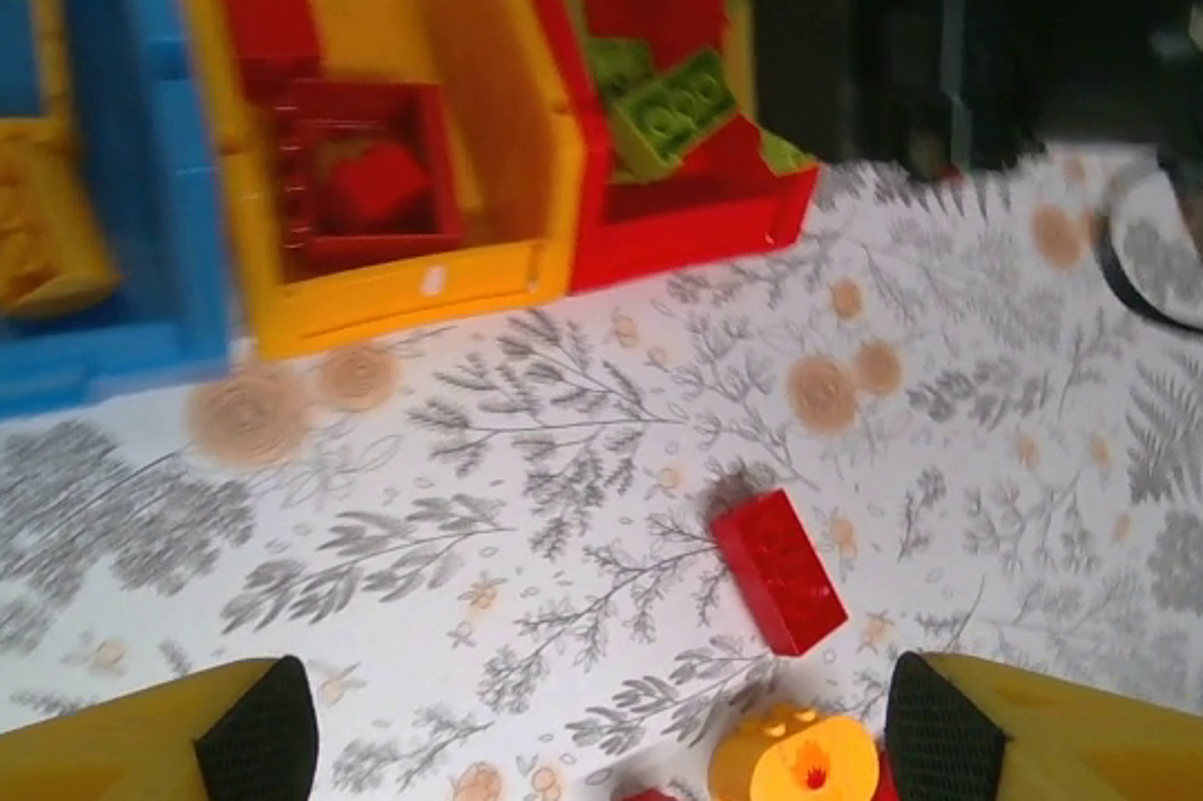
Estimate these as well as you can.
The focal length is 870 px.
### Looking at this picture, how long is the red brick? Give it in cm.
6.6 centimeters

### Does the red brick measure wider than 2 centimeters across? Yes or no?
yes

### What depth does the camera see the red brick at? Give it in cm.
36.6 centimeters

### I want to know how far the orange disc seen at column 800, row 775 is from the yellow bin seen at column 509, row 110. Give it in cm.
28.1 centimeters

